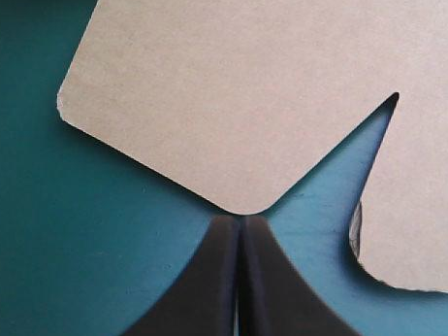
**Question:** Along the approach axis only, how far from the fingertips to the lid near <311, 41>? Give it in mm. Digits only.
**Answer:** 161

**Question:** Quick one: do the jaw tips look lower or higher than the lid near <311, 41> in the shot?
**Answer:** lower

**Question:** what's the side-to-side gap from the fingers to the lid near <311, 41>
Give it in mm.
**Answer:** 42 to the right

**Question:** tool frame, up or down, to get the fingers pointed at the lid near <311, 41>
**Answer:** up

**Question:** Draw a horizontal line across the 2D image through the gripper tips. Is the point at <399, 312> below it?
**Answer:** yes

